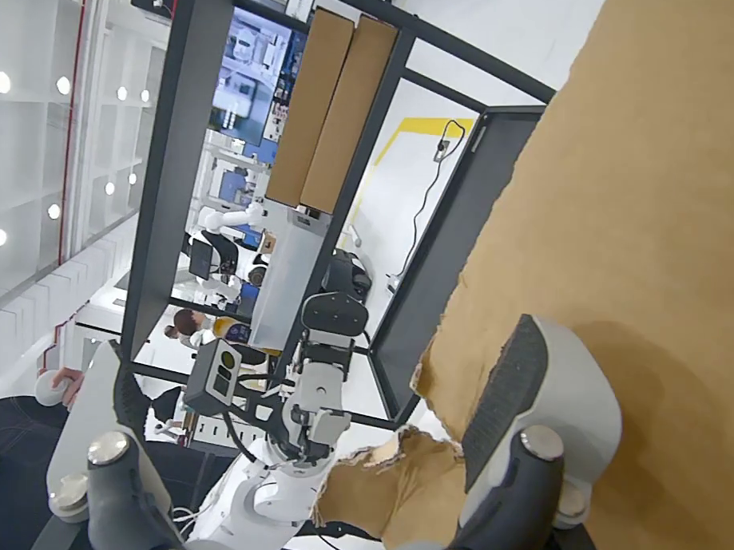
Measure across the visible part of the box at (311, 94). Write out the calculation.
Real span ~ 29.9 cm
Edges: (280, 202), (336, 14)
Span in the image = sqrt((336 - 280)**2 + (202 - 14)**2) = 196 px
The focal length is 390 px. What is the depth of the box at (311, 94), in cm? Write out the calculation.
Distance = focal length * real span / span in the image = 390 * 29.9 / 196 = 59.5 cm
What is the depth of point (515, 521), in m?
0.068
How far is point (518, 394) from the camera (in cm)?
8.7
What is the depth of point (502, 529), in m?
0.068
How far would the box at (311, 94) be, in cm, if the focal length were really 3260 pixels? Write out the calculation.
Distance = focal length * real span / span in the image = 3260 * 29.9 / 196 = 497.3 cm
